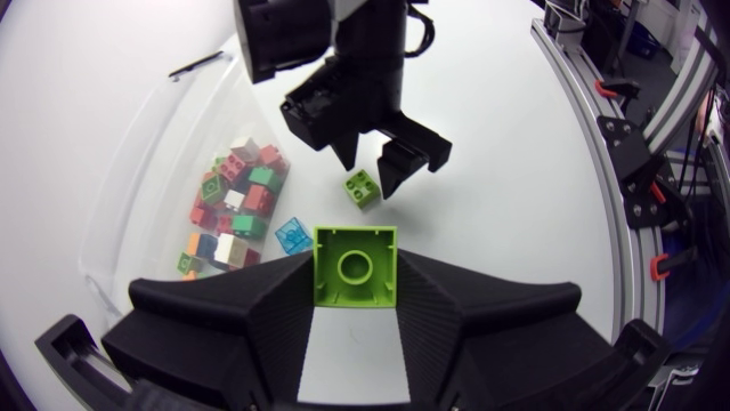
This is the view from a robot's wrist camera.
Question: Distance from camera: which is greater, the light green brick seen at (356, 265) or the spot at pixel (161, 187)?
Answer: the spot at pixel (161, 187)

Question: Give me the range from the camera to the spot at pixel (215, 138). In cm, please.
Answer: 20.7 cm

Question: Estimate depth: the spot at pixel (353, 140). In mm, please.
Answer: 276 mm

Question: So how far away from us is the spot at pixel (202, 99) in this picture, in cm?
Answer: 28.6 cm

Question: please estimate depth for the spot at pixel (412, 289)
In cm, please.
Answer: 7.2 cm

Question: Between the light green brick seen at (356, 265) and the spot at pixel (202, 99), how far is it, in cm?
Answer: 31.2 cm

